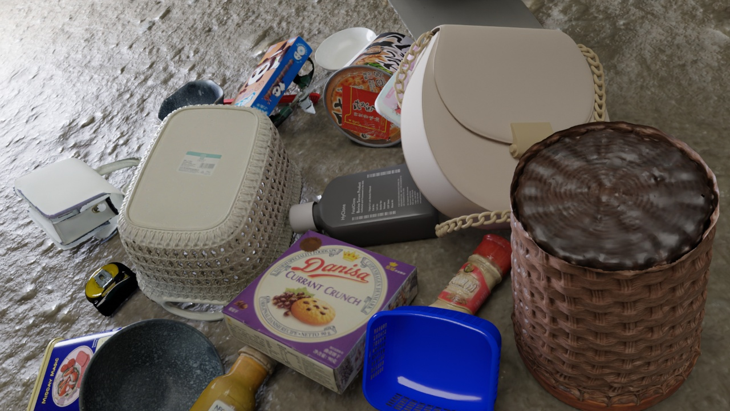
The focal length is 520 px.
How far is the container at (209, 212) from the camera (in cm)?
62.8
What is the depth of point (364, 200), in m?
0.596
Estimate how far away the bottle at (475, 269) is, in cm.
52.2
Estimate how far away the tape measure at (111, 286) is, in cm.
66.9
